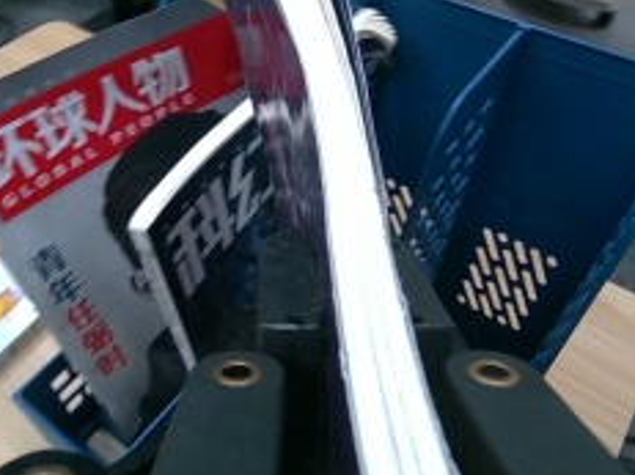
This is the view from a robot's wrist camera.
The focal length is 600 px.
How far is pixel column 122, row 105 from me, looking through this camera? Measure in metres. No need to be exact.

0.32 metres

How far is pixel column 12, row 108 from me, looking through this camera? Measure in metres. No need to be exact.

0.28 metres

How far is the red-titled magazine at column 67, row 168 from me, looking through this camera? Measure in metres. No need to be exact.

0.31 metres

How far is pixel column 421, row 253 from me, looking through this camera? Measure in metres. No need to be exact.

0.35 metres

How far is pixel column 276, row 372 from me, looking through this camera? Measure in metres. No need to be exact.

0.07 metres

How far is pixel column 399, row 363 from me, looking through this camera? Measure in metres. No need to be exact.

0.07 metres

